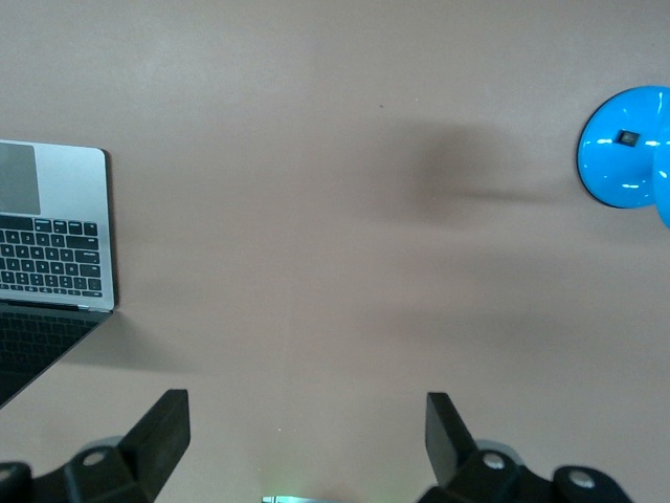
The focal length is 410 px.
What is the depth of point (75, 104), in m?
0.476
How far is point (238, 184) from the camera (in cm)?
49.8
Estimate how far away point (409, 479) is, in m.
0.609
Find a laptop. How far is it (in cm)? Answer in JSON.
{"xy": [57, 261], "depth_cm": 51.9}
